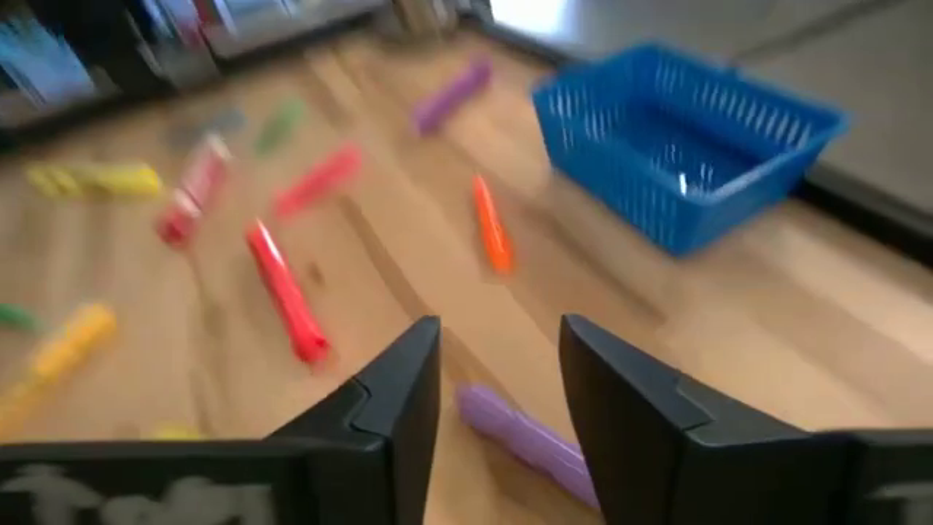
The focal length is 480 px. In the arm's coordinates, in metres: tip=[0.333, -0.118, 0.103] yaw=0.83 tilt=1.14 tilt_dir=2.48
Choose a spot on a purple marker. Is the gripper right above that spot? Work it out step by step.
Purple marker: at (528, 436)
Going straight down, the gripper lands at: (539, 506)
Error right in the image ≈ -0.002 m
Error up in the image ≈ 0.027 m
Image right, in the arm's axes = (cos(yaw), sin(yaw)) = (cos(0.83), sin(0.83)) = (0.675, 0.738)
Image up, in the arm's axes = (-sin(yaw), cos(yaw)) = (-0.738, 0.675)
Move = error right × image right + error up × image up = -0.002 × (0.675, 0.738) + 0.027 × (-0.738, 0.675) = (-0.021, 0.017) m
Target = tip + move = (0.333, -0.118) + (-0.021, 0.017) = (0.312, -0.101) m
Distance to move = √((-0.021)² + 0.017²) = 0.027 m
Lined up (within 0.02 m)? 0.027 ≥ 0.02, so no
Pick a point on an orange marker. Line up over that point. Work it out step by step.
Orange marker: at (493, 232)
Going straight down, the gripper lands at: (539, 506)
Error right in the image ≈ -0.011 m
Error up in the image ≈ 0.159 m
Image right, in the arm's axes = (cos(yaw), sin(yaw)) = (cos(0.83), sin(0.83)) = (0.675, 0.738)
Image up, in the arm's axes = (-sin(yaw), cos(yaw)) = (-0.738, 0.675)
Move = error right × image right + error up × image up = -0.011 × (0.675, 0.738) + 0.159 × (-0.738, 0.675) = (-0.125, 0.099) m
Target = tip + move = (0.333, -0.118) + (-0.125, 0.099) = (0.208, -0.019) m
Distance to move = √((-0.125)² + 0.099²) = 0.159 m
Lined up to begin with (within 0.02 m)? 0.159 ≥ 0.02, so no
